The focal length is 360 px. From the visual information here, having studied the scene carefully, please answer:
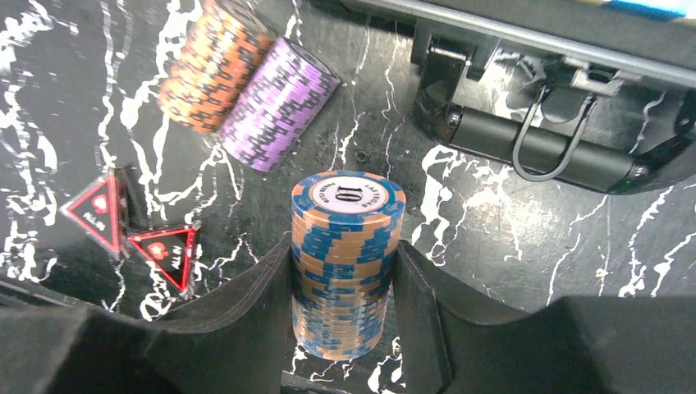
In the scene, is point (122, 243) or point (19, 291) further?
point (19, 291)

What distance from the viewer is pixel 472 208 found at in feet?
0.73

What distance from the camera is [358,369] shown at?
0.928 ft

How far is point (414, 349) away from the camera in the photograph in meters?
0.10

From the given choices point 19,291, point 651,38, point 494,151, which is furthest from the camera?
point 19,291

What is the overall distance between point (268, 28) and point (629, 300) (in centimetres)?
22.0

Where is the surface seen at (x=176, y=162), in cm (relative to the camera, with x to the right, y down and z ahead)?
(-12.5, -2.7, 25.7)

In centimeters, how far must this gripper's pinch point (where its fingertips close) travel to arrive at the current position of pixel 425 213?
9.7

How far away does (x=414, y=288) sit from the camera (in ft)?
0.33

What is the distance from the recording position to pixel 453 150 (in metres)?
0.21

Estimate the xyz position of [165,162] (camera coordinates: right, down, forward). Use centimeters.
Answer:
(-13.4, -2.8, 25.9)

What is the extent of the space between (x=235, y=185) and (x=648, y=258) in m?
0.27

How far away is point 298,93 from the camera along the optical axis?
0.19m

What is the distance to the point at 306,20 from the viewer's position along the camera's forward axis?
209mm

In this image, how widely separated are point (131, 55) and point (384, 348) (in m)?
0.28

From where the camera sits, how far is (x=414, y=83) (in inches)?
8.18

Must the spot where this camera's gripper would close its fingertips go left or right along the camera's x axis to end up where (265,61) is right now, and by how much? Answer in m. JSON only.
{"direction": "left", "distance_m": 0.042}

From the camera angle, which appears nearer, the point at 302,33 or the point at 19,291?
the point at 302,33

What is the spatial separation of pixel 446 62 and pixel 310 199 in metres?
0.09

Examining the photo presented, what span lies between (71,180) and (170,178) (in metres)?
0.09

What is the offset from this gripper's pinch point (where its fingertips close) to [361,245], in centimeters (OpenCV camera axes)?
(0.6, -0.5, -3.8)

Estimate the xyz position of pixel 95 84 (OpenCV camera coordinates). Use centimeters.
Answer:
(-18.0, -8.3, 25.0)

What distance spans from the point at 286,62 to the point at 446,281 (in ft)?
0.45

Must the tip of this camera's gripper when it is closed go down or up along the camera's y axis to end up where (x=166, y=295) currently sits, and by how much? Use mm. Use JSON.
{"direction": "down", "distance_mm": 62}

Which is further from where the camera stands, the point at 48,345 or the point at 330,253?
the point at 330,253

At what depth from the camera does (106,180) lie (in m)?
0.27

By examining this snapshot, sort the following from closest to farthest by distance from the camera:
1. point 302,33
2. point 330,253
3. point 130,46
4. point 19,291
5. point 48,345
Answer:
point 48,345 < point 330,253 < point 302,33 < point 130,46 < point 19,291
